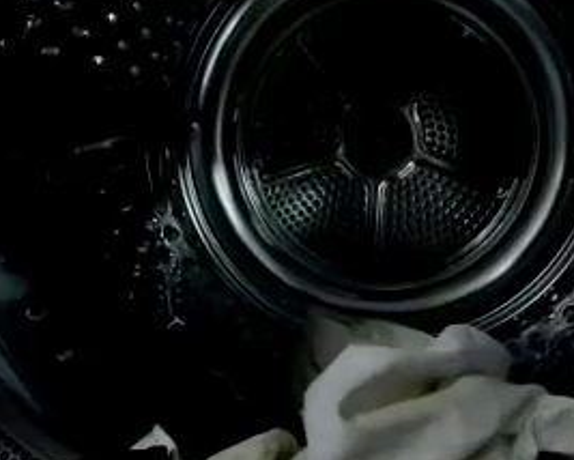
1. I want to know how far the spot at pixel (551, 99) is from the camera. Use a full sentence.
The z-distance from the camera to the spot at pixel (551, 99) is 31.2cm.
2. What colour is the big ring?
The big ring is a shiny silvery grey.
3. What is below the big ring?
A crumpled piece of pale cloth is below the big ring.
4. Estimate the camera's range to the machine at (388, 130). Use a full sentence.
Measured from the camera, the machine at (388, 130) is 44.1cm away.
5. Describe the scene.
This is a dark view that looks like the inside of a washing machine or dryer, with a large round shiny ring and perforated panels arranged around a dark centre. Crumpled off-white fabric lies at the bottom, and there are bright specks and smears on the dark surfaces.
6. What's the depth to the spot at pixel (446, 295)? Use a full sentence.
In this image, the depth of the spot at pixel (446, 295) is roughly 39.6cm.
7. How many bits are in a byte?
Eight bits.
